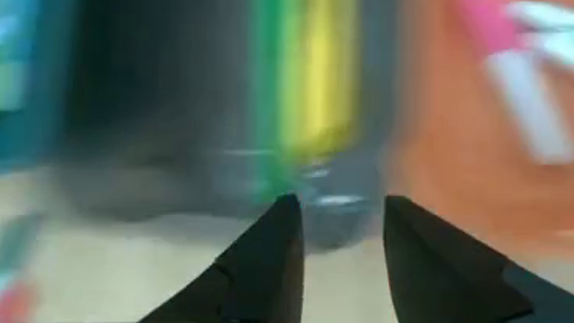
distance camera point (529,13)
215 millimeters

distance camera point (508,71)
218 millimeters

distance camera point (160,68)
270 millimeters

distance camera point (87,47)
236 millimeters

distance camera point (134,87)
269 millimeters

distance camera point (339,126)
233 millimeters

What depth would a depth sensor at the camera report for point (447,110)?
226 millimeters

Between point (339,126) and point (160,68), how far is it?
105 millimeters

